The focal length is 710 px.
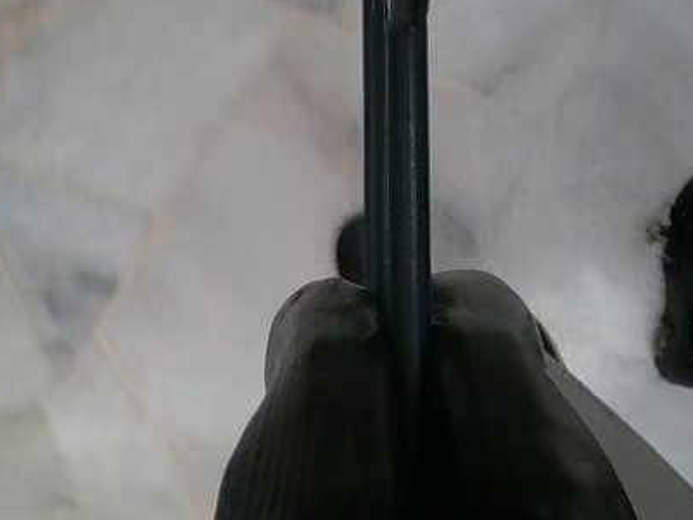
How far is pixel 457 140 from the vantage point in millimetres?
622

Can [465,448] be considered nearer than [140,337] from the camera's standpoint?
Yes

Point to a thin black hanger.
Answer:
(394,69)

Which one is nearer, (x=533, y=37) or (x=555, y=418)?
(x=555, y=418)

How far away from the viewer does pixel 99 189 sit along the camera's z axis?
64.8 centimetres

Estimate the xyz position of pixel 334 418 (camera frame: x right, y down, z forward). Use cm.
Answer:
(-0.1, 1.5, 6.5)

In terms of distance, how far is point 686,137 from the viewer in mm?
611

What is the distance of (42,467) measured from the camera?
0.683 meters

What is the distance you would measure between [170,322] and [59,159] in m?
0.182

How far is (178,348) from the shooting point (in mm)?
660

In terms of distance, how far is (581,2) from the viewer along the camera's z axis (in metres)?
0.602

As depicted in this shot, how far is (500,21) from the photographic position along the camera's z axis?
608 millimetres

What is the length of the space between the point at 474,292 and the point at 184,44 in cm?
60.2

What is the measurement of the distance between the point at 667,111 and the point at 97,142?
51.1 cm

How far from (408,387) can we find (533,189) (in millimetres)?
580

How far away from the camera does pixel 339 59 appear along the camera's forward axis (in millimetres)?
620

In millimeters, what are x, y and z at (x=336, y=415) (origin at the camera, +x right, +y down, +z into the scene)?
(-1, 14, 65)

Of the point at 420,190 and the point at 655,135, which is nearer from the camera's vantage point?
the point at 420,190
